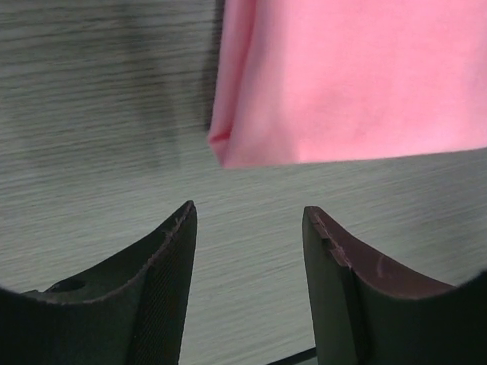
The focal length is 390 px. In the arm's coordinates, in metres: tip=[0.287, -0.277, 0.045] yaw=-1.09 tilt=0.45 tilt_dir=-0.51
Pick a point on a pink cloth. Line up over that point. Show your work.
Pink cloth: at (381, 39)
Spot straight below the gripper: (226, 164)
Gap right in the image ≈ 0.056 m
Gap up in the image ≈ 0.055 m
Image right, in the arm's axes = (cos(yaw), sin(yaw)) = (cos(-1.09), sin(-1.09)) = (0.462, -0.887)
Image up, in the arm's axes = (-sin(yaw), cos(yaw)) = (0.887, 0.462)
Move = gap right × image right + gap up × image up = 0.056 × (0.462, -0.887) + 0.055 × (0.887, 0.462) = (0.075, -0.024) m
Goal = tip + move = (0.287, -0.277) + (0.075, -0.024) = (0.362, -0.301) m
Length of the move = √(0.075² + (-0.024)²) = 0.079 m
Lined up already (within 0.02 m)? 0.079 ≥ 0.02, so no
